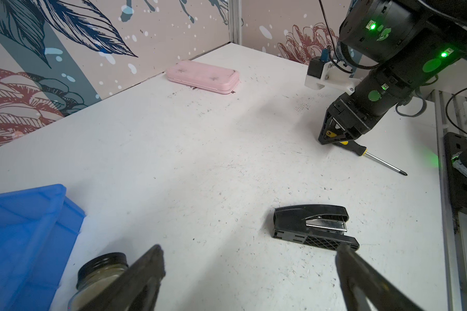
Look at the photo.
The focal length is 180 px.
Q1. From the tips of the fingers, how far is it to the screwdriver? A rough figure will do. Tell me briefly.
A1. 322 mm away.

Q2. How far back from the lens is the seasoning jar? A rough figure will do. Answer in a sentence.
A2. It's about 175 mm away.

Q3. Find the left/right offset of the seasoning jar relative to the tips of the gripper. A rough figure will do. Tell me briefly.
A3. 148 mm left or so.

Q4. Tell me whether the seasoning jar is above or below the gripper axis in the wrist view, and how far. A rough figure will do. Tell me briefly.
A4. 93 mm down in the tool frame.

